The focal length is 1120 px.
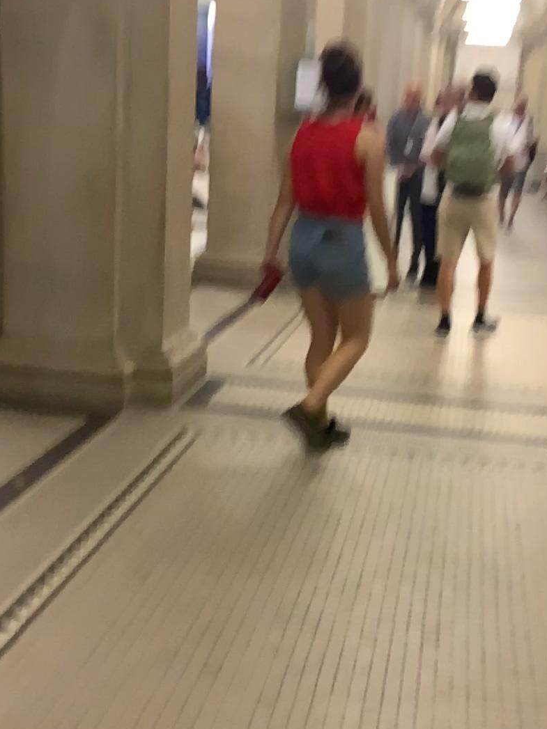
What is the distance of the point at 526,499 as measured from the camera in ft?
14.5

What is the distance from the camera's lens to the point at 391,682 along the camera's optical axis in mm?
2919

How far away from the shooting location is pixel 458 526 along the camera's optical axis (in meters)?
4.10

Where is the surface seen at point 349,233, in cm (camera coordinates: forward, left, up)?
(461, -31, 54)

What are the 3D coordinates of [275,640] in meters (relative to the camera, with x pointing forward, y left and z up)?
(3.14, -0.01, -0.78)

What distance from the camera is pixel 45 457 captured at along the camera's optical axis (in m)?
4.55

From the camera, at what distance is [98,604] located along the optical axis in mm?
3301

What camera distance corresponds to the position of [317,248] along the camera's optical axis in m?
4.61

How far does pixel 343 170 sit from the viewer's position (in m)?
4.55

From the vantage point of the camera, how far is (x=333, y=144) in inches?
179

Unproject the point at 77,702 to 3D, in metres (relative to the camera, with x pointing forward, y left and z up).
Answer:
(2.74, 0.48, -0.83)

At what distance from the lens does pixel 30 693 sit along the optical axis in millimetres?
2779
